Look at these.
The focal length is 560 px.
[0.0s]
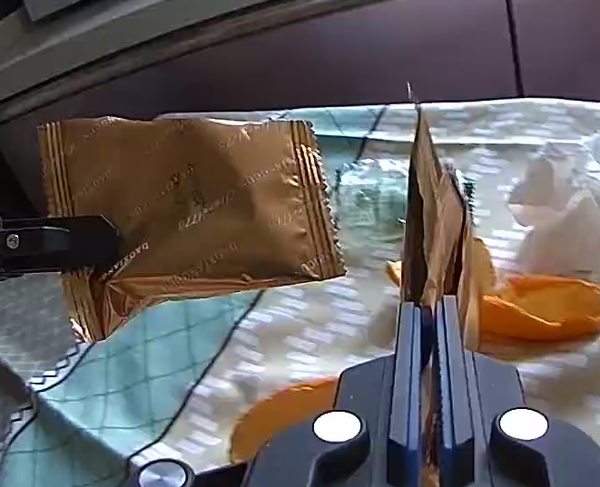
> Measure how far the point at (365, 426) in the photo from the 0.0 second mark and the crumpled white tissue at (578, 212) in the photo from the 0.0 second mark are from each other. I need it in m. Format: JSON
{"estimate_m": 0.181}
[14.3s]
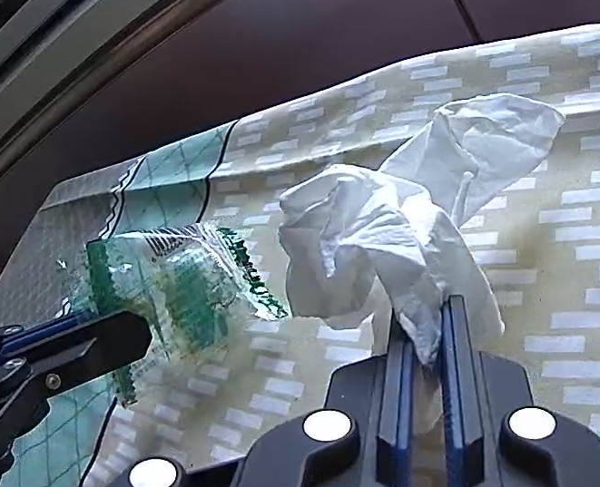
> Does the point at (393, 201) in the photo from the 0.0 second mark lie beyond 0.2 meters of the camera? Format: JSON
{"estimate": true}
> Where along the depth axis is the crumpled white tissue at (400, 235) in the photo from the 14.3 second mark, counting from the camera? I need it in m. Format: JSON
{"estimate_m": 0.120}
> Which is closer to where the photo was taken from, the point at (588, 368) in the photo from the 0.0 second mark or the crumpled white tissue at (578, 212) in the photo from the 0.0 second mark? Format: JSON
{"estimate": "point at (588, 368) in the photo from the 0.0 second mark"}
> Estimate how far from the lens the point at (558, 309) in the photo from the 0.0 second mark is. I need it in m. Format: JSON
{"estimate_m": 0.199}
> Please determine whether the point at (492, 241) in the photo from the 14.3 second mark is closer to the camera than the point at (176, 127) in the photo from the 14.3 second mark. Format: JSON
{"estimate": true}
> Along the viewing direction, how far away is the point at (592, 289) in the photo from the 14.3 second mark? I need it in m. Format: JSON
{"estimate_m": 0.129}
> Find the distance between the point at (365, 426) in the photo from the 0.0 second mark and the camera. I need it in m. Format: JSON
{"estimate_m": 0.083}
